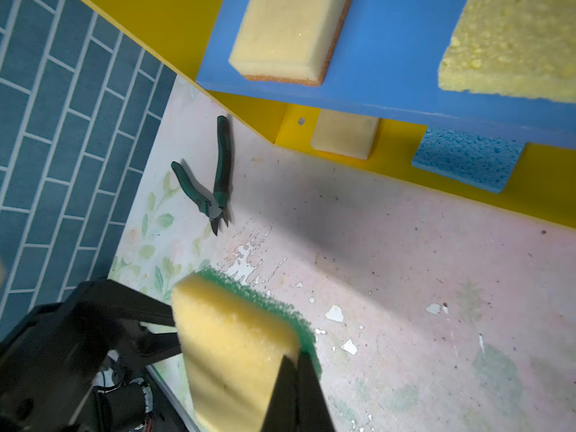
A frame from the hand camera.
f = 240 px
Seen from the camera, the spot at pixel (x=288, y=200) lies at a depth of 333 mm.
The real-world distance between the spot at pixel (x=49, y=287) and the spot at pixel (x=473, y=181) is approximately 755 mm.
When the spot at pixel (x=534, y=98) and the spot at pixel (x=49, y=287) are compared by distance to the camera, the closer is the spot at pixel (x=534, y=98).
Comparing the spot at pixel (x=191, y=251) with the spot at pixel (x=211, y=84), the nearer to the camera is the spot at pixel (x=211, y=84).
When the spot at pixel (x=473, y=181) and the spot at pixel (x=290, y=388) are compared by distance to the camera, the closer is the spot at pixel (x=290, y=388).
